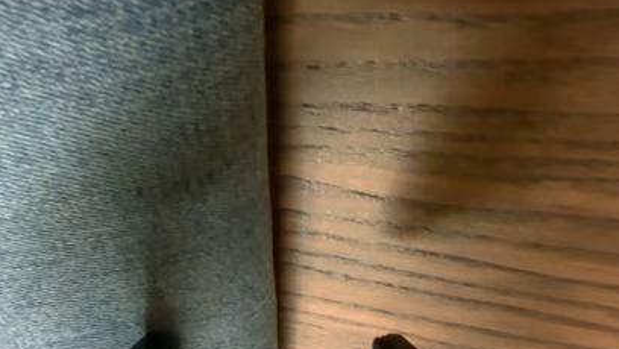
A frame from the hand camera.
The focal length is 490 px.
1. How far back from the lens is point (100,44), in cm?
About 7.3cm
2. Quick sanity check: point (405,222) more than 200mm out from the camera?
No
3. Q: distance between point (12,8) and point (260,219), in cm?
About 5.9cm
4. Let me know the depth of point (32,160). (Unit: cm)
About 8.3cm
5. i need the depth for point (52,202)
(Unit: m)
About 0.087m
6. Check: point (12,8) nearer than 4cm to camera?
No
